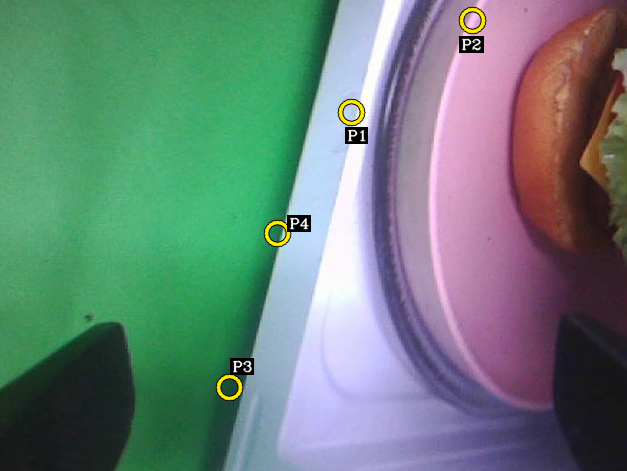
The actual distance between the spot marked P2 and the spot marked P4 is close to 0.11 m.
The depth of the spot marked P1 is 0.21 m.
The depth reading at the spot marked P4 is 0.24 m.
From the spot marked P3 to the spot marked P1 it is 0.12 m.
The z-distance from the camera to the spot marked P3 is 0.24 m.
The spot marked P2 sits 0.19 m from the camera.
